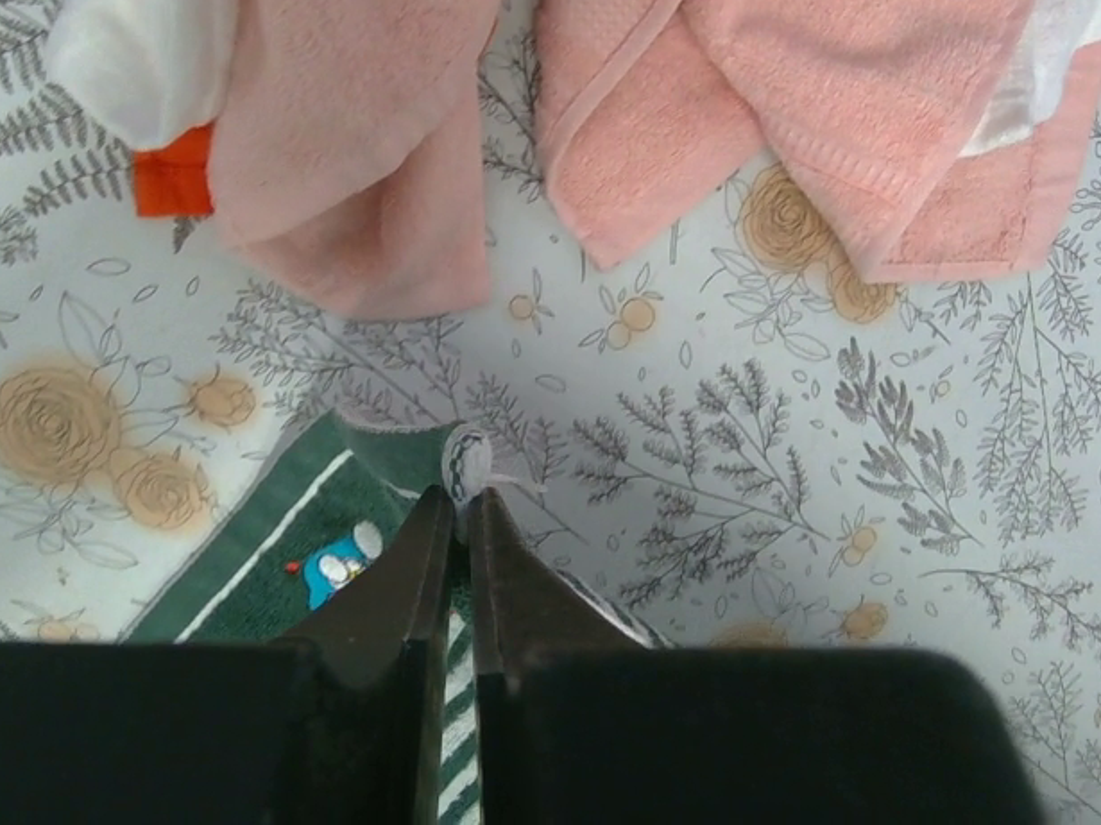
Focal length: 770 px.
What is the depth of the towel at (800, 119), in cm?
22.5
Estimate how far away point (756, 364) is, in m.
0.286
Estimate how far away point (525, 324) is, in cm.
26.9
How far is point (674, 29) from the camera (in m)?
0.245
